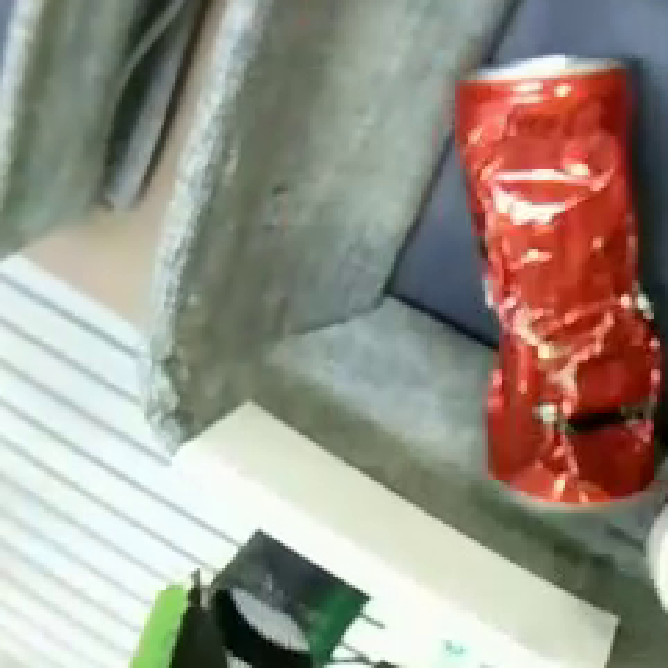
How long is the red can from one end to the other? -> About 124 mm.
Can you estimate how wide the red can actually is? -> About 42 mm.
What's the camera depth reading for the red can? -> About 257 mm.
